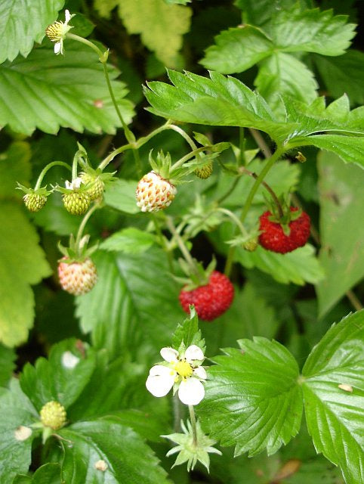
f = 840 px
- the unripe white strawberry at <154, 193> vs the red ripe strawberry at <209, 297> farther: the red ripe strawberry
- grip width for the white strawberry flower at <179, 375>: 1.3 cm
- the green leaf at <212, 102> vs the green unripe strawberry at <53, 415> nearer: the green leaf
- 3D distance between the red ripe strawberry at <209, 297> and the thin green stem at <250, 200>: 2.9 cm
